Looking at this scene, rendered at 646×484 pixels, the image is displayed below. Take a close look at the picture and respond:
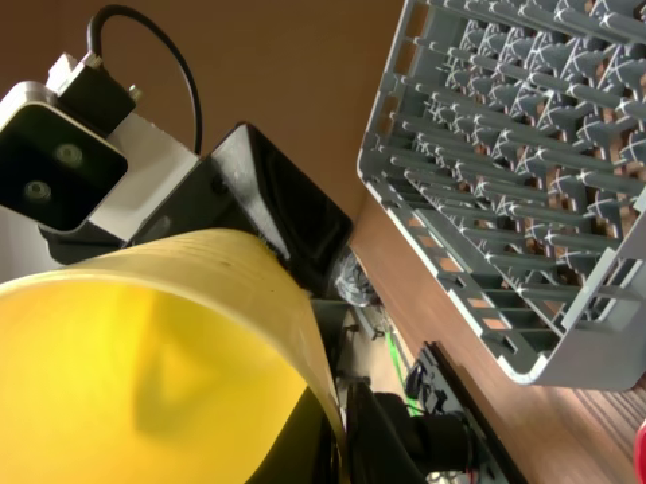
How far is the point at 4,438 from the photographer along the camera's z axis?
0.093 meters

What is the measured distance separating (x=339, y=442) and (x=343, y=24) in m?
0.787

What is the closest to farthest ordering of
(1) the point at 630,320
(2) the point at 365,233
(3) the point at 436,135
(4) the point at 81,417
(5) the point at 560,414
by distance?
(4) the point at 81,417
(1) the point at 630,320
(5) the point at 560,414
(3) the point at 436,135
(2) the point at 365,233

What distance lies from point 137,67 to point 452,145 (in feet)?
1.700

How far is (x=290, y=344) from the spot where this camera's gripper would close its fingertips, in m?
0.024

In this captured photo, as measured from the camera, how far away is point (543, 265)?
42.3 cm

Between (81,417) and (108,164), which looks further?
(108,164)

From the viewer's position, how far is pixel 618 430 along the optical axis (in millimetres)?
361

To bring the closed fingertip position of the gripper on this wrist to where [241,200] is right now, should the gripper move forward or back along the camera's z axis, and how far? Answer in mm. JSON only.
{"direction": "forward", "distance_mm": 63}

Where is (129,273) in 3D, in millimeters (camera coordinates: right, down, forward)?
(-32, 5, 73)

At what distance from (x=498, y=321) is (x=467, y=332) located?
0.512ft

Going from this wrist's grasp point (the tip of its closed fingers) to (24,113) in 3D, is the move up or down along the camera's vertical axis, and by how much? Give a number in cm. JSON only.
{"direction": "up", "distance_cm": 7.9}

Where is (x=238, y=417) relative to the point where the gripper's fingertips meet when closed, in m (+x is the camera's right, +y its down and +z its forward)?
(-0.028, 0.018, 0.036)

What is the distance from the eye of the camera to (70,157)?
0.546ft

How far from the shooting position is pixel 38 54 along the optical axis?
2.260 ft

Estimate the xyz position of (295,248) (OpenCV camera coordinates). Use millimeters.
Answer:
(-9, 2, 149)

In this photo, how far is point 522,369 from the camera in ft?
1.147

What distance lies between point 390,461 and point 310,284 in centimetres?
8.1

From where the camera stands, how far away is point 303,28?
2.429 ft

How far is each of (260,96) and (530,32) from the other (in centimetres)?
45.5

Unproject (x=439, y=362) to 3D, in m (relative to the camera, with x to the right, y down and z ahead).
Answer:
(0.162, 0.167, 0.600)

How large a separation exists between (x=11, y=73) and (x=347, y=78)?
54.3 centimetres

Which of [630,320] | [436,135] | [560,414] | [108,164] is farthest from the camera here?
[436,135]

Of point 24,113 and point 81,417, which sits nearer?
point 81,417

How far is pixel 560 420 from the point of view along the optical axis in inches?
16.42

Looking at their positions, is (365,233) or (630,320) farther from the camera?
(365,233)

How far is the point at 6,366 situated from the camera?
0.091 m
